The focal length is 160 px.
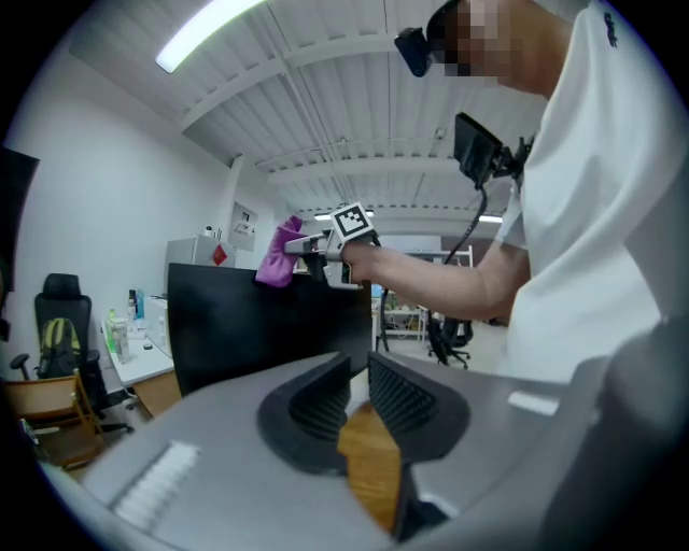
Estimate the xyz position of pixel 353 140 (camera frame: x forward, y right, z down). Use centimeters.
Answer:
(155.9, 4.1, -154.0)

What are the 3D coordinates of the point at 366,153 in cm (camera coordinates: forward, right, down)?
(178.1, 20.9, -153.6)

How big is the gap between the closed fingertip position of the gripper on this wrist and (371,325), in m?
0.509

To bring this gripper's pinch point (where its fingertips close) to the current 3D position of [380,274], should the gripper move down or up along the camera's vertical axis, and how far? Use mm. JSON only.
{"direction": "up", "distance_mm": 52}

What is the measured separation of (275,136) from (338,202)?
1.821 meters

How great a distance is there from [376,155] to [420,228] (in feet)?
6.533

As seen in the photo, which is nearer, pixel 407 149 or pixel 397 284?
pixel 397 284

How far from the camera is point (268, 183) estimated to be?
216.1 cm

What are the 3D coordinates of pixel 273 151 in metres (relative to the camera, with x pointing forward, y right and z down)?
(1.685, -0.979, -1.585)

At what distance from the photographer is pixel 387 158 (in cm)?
177.4

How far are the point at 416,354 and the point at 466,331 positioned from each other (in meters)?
0.835

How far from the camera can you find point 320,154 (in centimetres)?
181.9

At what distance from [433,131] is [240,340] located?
7.336 ft

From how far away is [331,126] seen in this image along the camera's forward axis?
4.484ft

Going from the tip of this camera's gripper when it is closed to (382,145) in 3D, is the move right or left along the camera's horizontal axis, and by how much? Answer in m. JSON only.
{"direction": "right", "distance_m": 0.382}

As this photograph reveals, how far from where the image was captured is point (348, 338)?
0.481 m

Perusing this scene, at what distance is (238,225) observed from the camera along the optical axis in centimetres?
174.7

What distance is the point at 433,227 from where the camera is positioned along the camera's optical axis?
325.7cm

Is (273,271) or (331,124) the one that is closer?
(273,271)

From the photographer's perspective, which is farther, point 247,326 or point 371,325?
point 371,325

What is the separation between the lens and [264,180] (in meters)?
2.089

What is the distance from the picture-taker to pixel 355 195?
2.818 metres

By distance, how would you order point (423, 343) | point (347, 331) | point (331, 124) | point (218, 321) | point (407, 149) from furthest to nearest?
point (423, 343)
point (407, 149)
point (331, 124)
point (347, 331)
point (218, 321)

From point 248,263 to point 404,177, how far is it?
8.484ft

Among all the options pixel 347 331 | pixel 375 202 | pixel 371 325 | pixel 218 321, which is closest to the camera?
pixel 218 321

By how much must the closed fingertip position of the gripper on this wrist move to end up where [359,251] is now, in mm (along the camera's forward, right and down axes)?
(179, 8, -94)

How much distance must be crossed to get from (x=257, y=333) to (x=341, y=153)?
224.4 centimetres
